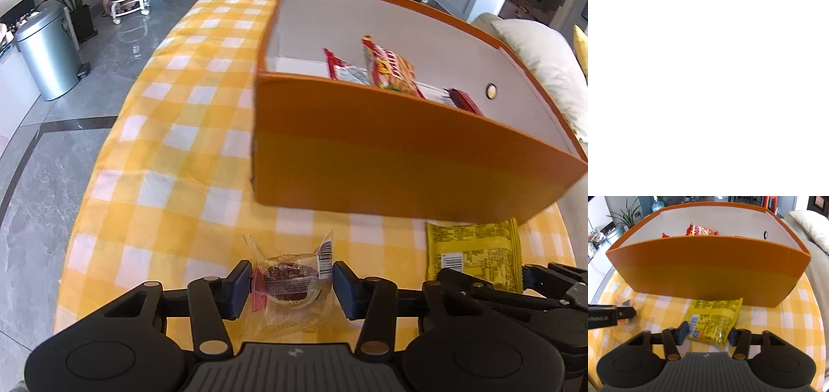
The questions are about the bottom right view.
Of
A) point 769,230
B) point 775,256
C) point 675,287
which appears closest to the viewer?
point 775,256

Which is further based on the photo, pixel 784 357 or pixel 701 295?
pixel 701 295

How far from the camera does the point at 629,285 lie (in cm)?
19.2

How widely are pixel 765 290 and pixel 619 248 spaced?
21.5cm

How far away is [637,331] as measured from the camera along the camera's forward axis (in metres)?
0.166

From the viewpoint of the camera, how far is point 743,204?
0.195m

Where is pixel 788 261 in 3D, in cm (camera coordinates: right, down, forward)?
(8.9, -3.9, 9.4)

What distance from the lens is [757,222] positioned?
22.4cm

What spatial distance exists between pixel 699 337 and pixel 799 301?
0.671 feet

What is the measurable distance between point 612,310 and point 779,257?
0.206 m

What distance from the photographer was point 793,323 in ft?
0.498

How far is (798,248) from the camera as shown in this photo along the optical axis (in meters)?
0.101

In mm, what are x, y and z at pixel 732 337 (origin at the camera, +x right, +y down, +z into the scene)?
(27, 41, 109)

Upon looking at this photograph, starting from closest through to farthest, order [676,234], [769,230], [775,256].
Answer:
1. [775,256]
2. [769,230]
3. [676,234]

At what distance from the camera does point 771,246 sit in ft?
0.287

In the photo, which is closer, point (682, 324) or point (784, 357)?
point (784, 357)

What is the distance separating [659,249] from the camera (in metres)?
0.112

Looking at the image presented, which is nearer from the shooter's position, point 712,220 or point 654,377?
point 654,377

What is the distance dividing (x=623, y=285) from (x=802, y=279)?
1.481ft

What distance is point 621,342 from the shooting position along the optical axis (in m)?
0.153

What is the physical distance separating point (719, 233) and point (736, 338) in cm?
28.2

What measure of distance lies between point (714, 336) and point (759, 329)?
2.97 inches

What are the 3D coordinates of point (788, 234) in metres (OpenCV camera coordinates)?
(0.129, -0.101, 0.123)
